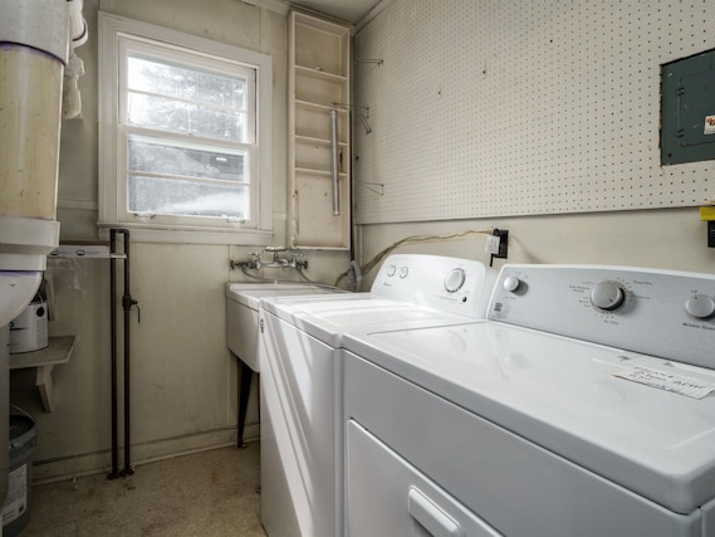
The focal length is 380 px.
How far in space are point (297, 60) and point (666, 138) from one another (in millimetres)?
2115

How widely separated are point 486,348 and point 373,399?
0.28 meters

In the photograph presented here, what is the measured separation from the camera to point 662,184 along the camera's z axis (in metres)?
1.15

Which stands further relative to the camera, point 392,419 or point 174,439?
point 174,439

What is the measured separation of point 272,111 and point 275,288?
1.15 meters

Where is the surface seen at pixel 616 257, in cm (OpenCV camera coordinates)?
(86, -4, 128)

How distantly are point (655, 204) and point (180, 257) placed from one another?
7.18 ft

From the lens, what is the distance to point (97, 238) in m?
1.99

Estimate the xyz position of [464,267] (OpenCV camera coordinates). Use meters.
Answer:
(0.40, 0.00, 1.42)

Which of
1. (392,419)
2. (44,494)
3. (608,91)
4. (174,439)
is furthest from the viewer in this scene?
(174,439)

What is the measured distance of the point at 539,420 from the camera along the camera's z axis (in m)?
0.49

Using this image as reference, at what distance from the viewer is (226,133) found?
2.36 m

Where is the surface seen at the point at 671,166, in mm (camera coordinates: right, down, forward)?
(919, -298, 1133)

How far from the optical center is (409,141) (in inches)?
85.7

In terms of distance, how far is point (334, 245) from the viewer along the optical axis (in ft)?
8.46

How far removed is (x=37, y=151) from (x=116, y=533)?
5.49 feet

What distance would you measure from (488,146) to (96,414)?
7.89ft

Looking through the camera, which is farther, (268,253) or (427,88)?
(268,253)

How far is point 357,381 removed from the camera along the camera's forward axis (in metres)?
0.89

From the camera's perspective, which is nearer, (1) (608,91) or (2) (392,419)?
(2) (392,419)

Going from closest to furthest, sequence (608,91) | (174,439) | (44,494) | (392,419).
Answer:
(392,419), (608,91), (44,494), (174,439)

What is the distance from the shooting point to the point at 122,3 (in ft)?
6.65

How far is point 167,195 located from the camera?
2.18m
